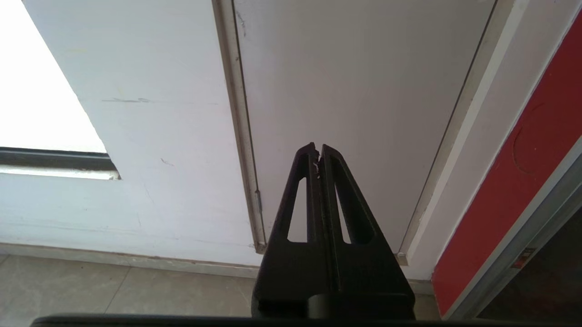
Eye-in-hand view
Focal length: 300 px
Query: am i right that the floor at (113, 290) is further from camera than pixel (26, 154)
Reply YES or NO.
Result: YES
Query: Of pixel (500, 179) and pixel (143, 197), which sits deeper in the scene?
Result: Pixel (143, 197)
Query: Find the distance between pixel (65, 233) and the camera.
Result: 120.4 centimetres
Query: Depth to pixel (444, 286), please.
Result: 97.0 centimetres
